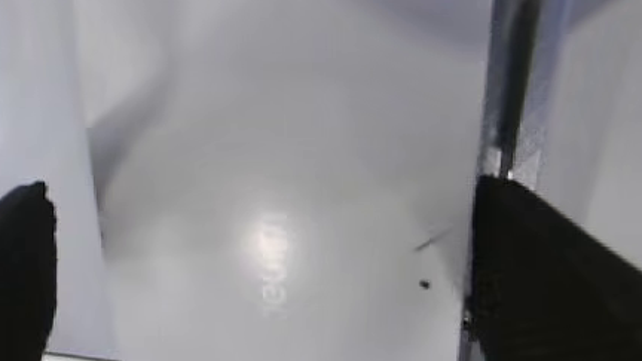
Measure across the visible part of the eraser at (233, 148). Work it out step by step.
Actual size: about 6.0 cm
Endpoints: (91, 148), (477, 148)
Size in pixels = 477 - 91 = 386 px
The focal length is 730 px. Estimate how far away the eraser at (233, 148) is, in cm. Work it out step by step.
Depth = focal length * actual size / size in pixels = 730 * 6.0 / 386 = 11.3 cm
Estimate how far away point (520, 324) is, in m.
0.099
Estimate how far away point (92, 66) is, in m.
0.112
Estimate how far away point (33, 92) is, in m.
0.157
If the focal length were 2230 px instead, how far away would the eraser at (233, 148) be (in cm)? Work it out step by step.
Depth = focal length * actual size / size in pixels = 2230 * 6.0 / 386 = 34.7 cm
